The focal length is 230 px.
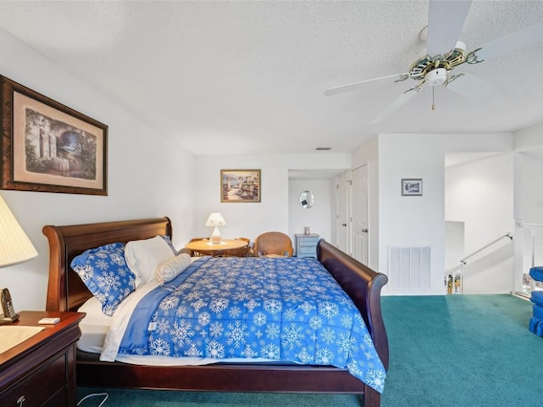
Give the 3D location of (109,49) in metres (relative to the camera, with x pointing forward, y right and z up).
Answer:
(1.47, -1.07, 1.02)

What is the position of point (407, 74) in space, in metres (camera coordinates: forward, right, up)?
(1.46, 0.85, 0.81)

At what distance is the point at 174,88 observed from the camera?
1977 mm

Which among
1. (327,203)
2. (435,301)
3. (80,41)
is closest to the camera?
(80,41)

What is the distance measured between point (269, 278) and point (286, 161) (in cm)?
301

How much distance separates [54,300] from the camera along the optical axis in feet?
4.68

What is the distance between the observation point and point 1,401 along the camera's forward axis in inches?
33.8

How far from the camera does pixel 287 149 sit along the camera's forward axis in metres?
4.23

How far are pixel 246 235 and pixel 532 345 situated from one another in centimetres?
392

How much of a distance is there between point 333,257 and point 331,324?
0.96 meters

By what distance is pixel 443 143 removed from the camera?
354 centimetres

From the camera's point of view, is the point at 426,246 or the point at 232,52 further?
the point at 426,246

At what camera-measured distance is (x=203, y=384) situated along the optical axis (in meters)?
1.48

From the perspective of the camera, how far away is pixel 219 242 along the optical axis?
372 cm

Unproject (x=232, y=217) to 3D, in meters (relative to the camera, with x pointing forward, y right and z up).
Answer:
(4.65, -0.81, -0.29)

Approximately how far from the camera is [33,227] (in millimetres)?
1449

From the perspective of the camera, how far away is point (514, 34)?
1087 mm

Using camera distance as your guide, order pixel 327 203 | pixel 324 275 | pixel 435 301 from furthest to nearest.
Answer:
pixel 327 203 → pixel 435 301 → pixel 324 275

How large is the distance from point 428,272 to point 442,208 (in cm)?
99

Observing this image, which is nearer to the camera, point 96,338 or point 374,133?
point 96,338

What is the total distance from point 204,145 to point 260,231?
1.99 meters

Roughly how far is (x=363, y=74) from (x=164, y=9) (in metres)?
1.42

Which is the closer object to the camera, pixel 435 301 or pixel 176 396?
pixel 176 396
